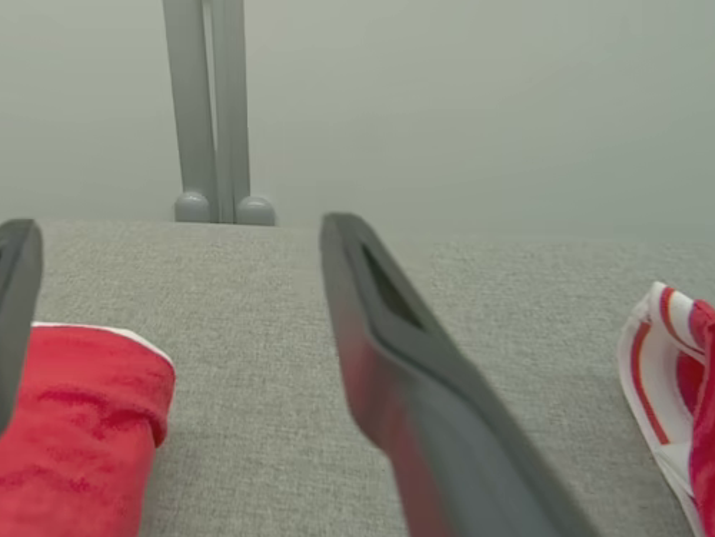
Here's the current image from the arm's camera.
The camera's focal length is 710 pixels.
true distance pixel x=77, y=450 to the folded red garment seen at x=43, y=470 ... 1.3 cm.
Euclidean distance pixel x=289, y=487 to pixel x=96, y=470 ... 7.9 cm.
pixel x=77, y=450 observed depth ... 21.2 cm.
